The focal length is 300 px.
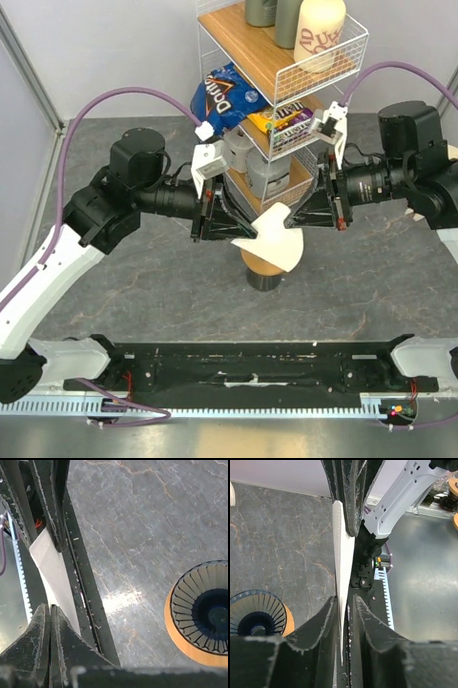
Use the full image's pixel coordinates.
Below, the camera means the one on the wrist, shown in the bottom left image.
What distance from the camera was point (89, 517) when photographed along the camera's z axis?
24.39 inches

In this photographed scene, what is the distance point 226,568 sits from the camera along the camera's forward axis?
34.5cm

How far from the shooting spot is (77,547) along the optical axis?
61.5 centimetres

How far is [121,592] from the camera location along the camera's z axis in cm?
55.9

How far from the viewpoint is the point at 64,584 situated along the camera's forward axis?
0.165 meters

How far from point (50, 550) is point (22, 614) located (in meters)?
0.468

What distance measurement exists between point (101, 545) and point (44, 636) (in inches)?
19.72

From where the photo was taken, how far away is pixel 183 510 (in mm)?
567

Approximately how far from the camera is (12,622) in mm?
602

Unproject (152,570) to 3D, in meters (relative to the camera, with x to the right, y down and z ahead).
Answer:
(0.064, -0.005, 0.553)

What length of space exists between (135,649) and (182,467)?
34.3 centimetres

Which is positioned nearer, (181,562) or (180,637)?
(180,637)

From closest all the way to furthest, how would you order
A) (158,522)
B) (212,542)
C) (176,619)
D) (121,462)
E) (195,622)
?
1. (176,619)
2. (195,622)
3. (212,542)
4. (158,522)
5. (121,462)

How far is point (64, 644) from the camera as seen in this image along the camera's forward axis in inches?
3.67

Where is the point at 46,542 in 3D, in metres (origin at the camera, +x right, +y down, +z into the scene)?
(-0.039, -0.018, 0.168)

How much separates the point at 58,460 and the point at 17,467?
0.087 ft

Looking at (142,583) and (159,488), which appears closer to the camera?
(142,583)
